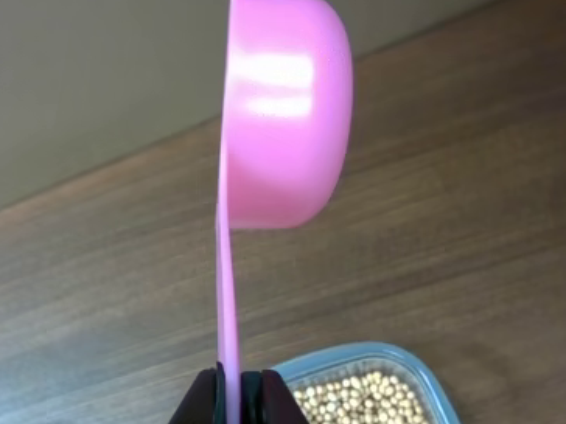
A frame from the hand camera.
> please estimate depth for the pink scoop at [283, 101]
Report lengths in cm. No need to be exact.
Maybe 12 centimeters.
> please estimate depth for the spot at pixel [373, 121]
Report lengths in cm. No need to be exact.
Maybe 49 centimeters.
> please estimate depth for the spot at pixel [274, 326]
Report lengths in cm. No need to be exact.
Maybe 42 centimeters.
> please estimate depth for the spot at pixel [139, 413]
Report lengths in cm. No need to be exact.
Maybe 41 centimeters.
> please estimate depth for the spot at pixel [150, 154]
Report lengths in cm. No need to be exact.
Maybe 54 centimeters.
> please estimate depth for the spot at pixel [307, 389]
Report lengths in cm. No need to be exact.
Maybe 35 centimeters.
